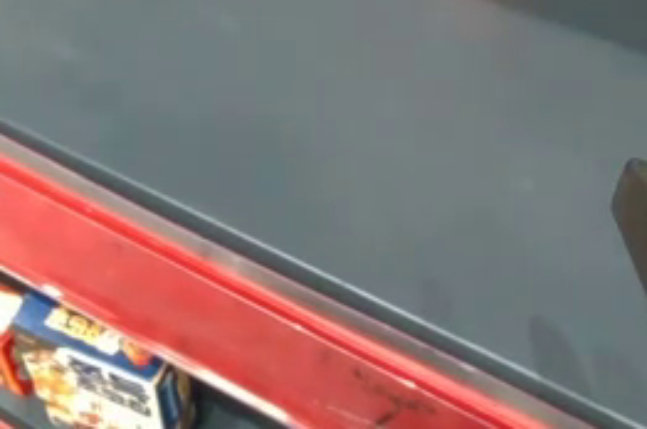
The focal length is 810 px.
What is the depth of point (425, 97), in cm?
29.7
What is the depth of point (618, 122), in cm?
29.4
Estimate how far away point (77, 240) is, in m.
0.29
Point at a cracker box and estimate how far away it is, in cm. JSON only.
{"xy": [112, 390], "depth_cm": 52.4}
